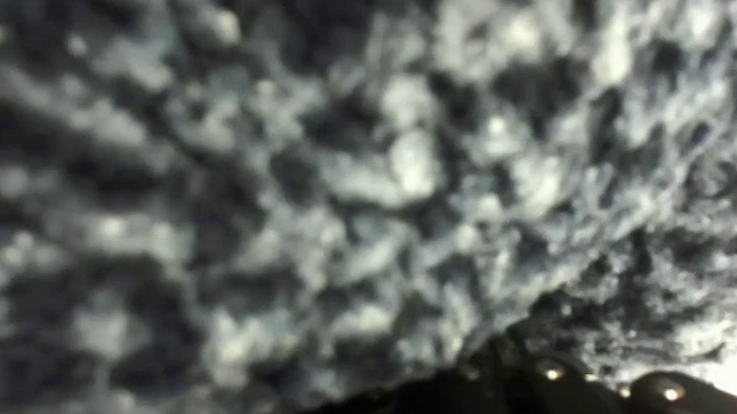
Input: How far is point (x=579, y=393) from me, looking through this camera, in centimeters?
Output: Approximately 11.8 cm.
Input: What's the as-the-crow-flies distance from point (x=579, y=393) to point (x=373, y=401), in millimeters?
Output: Approximately 35 mm.
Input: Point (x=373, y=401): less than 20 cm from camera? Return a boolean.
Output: True
